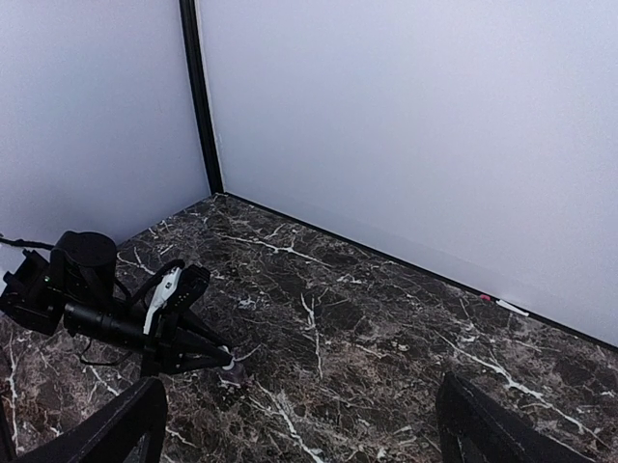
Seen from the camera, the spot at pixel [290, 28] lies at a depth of 56.1 cm.
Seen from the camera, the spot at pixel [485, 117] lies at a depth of 41.6 cm.
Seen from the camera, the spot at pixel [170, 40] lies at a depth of 70.6 cm.
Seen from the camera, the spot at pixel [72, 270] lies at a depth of 27.9 cm.
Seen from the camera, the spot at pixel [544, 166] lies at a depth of 38.4 cm.
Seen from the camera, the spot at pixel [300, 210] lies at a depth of 77.9 cm.
